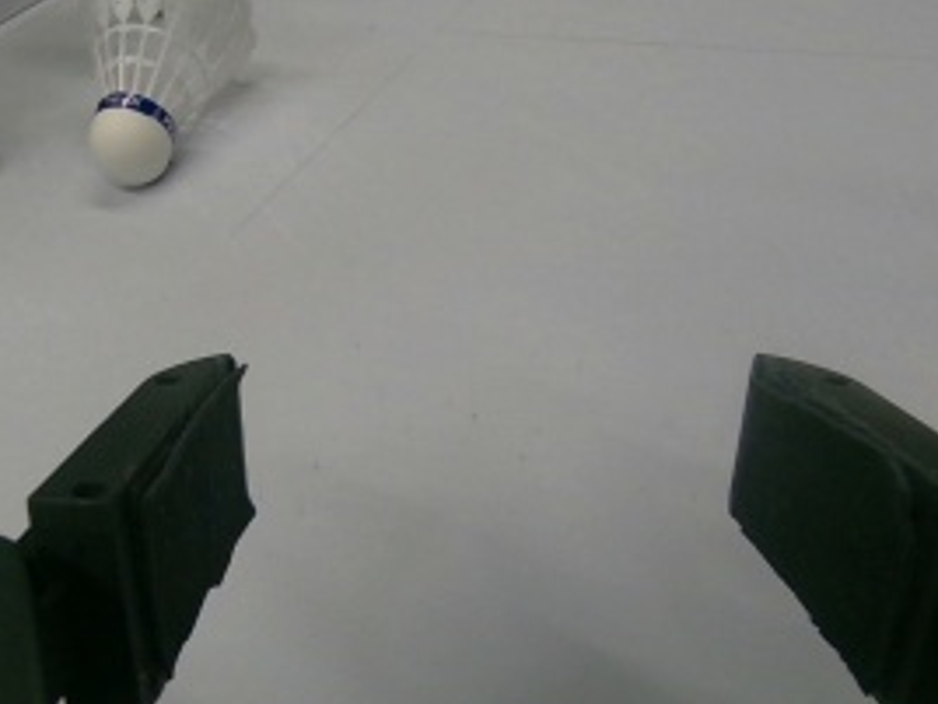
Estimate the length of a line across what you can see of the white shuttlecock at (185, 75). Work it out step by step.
True size ≈ 4.6 cm
Edges: (99, 75), (232, 75)
Size in the image = 232 - 99 = 133 px
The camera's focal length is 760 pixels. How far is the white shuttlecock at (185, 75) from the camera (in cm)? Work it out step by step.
Depth = focal length × true size / size in the image = 760 × 4.6 / 133 = 26.3 cm
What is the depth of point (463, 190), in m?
0.222
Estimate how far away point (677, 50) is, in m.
0.259
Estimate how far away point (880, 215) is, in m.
0.188
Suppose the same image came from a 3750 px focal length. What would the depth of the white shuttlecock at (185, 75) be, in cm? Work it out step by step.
Depth = focal length × true size / size in the image = 3750 × 4.6 / 133 = 129.7 cm
